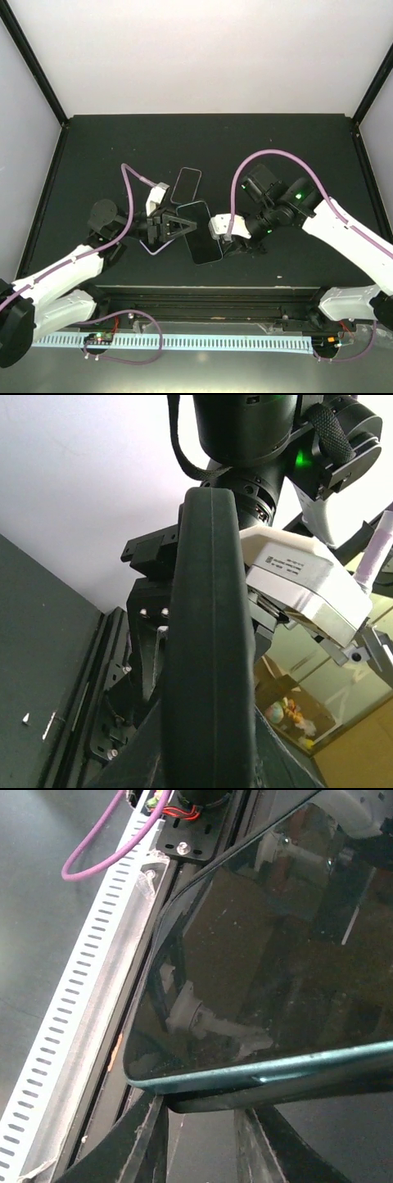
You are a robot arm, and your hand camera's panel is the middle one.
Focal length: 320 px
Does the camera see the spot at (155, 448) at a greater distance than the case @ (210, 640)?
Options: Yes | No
Yes
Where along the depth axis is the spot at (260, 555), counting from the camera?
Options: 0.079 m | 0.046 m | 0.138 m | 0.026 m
0.138 m
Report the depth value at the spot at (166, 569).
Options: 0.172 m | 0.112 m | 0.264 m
0.172 m
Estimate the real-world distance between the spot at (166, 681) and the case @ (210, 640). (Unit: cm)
1.0 cm
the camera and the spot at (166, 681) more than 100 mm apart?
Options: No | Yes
No
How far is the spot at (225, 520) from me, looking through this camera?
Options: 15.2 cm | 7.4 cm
7.4 cm
